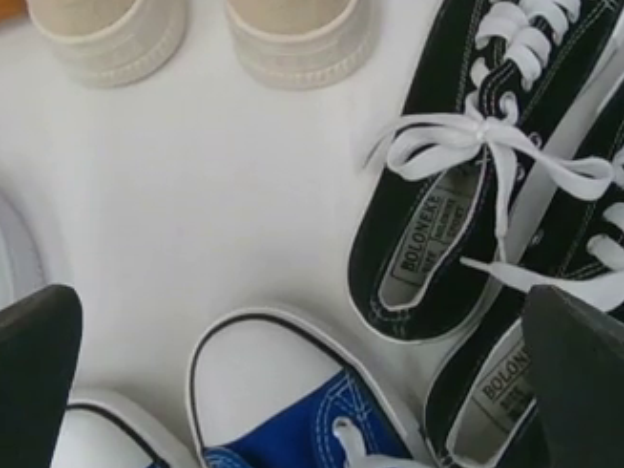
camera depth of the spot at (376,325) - 327 mm
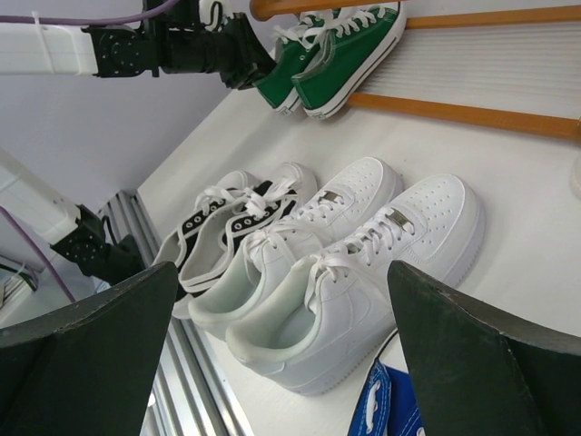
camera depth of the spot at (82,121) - 774 mm
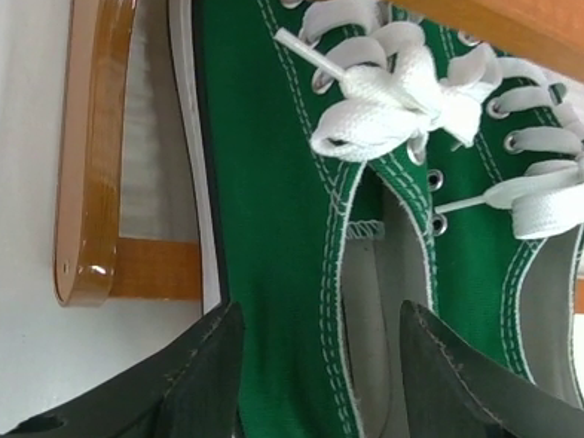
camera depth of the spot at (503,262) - 202 mm
